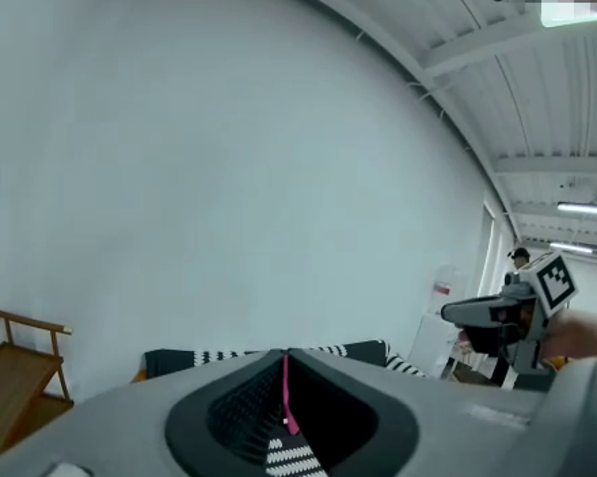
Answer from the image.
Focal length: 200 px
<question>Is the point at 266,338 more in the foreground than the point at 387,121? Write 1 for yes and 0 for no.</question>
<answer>1</answer>
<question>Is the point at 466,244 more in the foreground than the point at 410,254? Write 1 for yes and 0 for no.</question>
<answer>0</answer>
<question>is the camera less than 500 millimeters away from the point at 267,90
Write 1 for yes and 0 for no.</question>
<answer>0</answer>
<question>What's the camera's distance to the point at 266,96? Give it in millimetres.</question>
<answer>around 911 millimeters</answer>
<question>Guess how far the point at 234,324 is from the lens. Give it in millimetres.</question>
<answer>around 904 millimeters</answer>
